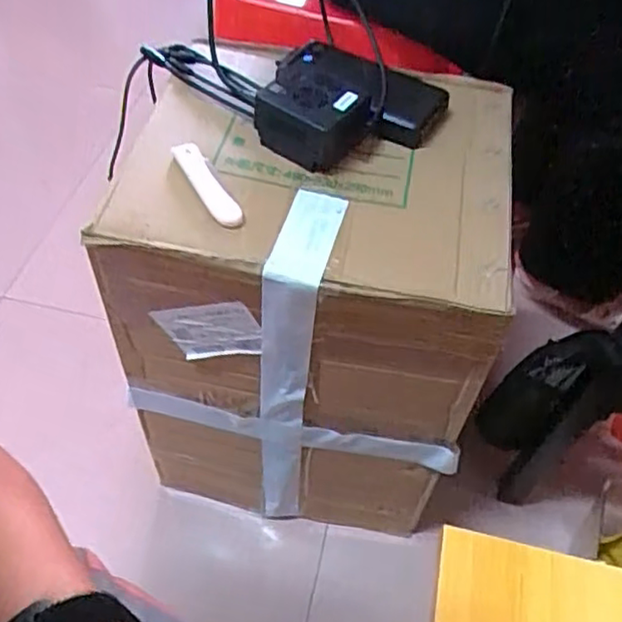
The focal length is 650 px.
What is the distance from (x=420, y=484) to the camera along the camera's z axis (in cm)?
72.6

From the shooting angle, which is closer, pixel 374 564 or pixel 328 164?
pixel 328 164

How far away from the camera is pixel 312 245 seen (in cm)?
49.5

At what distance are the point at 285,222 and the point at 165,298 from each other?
119 millimetres

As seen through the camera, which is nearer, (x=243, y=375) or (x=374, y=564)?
(x=243, y=375)

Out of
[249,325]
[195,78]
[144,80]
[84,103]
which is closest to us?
[249,325]

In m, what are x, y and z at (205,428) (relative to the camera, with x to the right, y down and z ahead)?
(-0.116, 0.129, 0.719)

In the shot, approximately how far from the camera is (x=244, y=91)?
57.2cm

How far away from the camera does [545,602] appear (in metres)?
0.33

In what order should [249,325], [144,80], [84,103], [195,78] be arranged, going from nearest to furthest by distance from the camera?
[249,325] < [195,78] < [144,80] < [84,103]

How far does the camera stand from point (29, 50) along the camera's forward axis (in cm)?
130.2

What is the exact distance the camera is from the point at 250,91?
22.47 inches

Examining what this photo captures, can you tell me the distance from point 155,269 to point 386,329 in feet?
0.61

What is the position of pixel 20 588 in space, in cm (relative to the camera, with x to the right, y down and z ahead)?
(-12.0, 11.5, 27.1)

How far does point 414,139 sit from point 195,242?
222 millimetres

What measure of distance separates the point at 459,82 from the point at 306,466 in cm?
43.6

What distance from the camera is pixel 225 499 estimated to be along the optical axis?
0.84 m

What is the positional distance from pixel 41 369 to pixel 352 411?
64.7 cm

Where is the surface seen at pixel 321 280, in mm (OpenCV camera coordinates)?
(8, -22, 478)

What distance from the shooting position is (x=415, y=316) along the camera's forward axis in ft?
1.62

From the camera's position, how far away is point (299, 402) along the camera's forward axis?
0.62 metres

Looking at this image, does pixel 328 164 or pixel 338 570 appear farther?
pixel 338 570

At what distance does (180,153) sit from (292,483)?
16.32 inches
